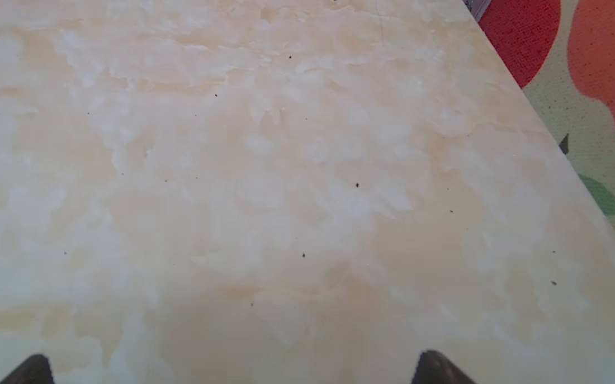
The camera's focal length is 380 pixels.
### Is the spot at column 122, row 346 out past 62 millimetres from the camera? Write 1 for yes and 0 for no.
1

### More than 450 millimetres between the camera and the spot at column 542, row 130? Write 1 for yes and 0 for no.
0

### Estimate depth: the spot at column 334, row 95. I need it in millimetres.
Around 262 millimetres.

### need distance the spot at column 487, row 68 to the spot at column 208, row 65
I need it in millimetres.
approx 219 millimetres

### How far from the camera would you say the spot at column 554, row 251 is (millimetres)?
Around 233 millimetres.

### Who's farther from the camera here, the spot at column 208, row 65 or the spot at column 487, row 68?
It's the spot at column 487, row 68.

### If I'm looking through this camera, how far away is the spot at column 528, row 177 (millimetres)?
262 millimetres.

